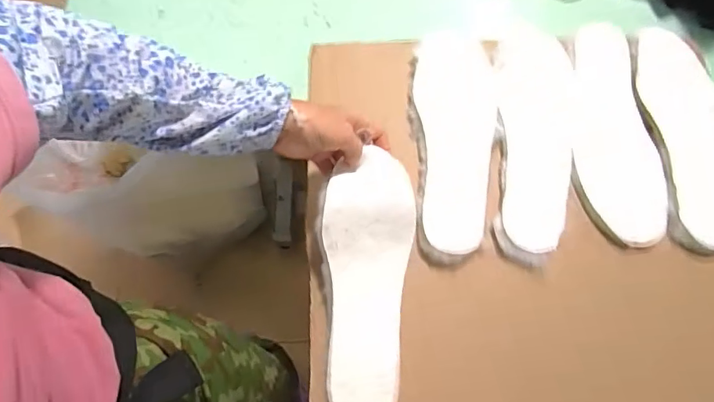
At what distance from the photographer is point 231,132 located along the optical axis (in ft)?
1.268

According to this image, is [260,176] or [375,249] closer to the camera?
[375,249]

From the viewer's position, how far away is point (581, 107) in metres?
0.544

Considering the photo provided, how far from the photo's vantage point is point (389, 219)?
471 millimetres

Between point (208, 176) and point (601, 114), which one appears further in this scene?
point (208, 176)

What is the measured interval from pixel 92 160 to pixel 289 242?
53.0 cm

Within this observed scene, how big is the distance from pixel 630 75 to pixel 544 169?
0.177 metres

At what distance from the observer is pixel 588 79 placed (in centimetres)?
55.9

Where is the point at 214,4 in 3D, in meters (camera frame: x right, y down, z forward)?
(-0.192, -0.264, 0.627)

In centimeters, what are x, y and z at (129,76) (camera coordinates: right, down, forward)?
(-16.3, -9.0, 33.5)

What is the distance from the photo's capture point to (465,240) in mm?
494

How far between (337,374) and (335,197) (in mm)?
172

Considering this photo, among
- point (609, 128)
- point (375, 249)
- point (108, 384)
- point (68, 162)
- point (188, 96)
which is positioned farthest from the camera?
point (68, 162)

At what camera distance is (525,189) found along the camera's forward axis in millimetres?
514

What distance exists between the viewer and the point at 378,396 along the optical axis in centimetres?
44.3

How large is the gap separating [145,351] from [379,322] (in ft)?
0.703

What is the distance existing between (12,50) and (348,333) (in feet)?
1.150

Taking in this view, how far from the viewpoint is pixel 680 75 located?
1.854ft

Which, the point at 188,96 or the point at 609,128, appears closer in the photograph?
the point at 188,96

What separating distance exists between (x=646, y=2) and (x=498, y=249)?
1.335 feet

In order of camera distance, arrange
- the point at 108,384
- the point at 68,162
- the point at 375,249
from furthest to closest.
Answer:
the point at 68,162 > the point at 375,249 > the point at 108,384

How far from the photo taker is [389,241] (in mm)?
475

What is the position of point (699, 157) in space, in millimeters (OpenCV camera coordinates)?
(389, -49, 529)
